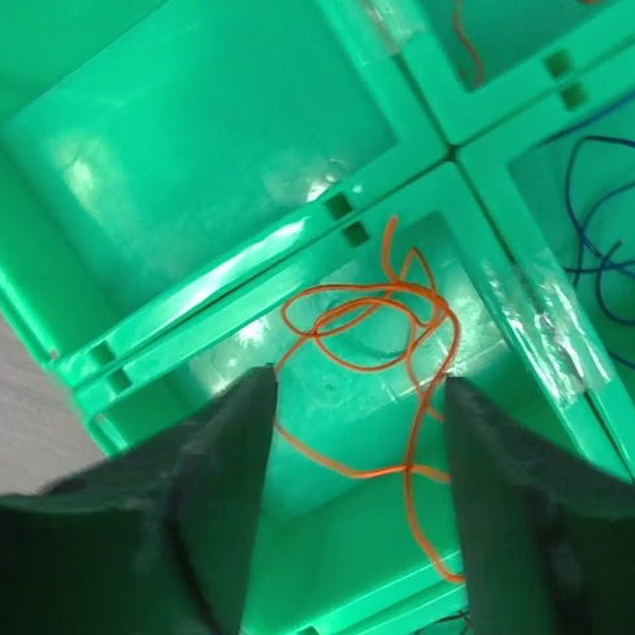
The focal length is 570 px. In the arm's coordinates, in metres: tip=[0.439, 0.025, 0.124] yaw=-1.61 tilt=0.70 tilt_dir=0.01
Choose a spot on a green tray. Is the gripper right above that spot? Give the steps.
Green tray: pixel (132, 142)
Where the gripper would land: (370, 314)
Gap right in the picture ≈ -0.101 m
Gap up in the picture ≈ 0.072 m
Picture right, in the arm's axes = (cos(yaw), sin(yaw)) = (cos(-1.61), sin(-1.61)) = (-0.039, -0.999)
Picture up, in the arm's axes = (-sin(yaw), cos(yaw)) = (0.999, -0.039)
Move = gap right * picture right + gap up * picture up = -0.101 * (-0.039, -0.999) + 0.072 * (0.999, -0.039) = (0.076, 0.098) m
Goal = tip + move = (0.439, 0.025) + (0.076, 0.098) = (0.515, 0.123) m
Distance to move = sqrt(0.076^2 + 0.098^2) = 0.124 m
Lined up (within 0.02 m)? 0.124 >= 0.02, so no
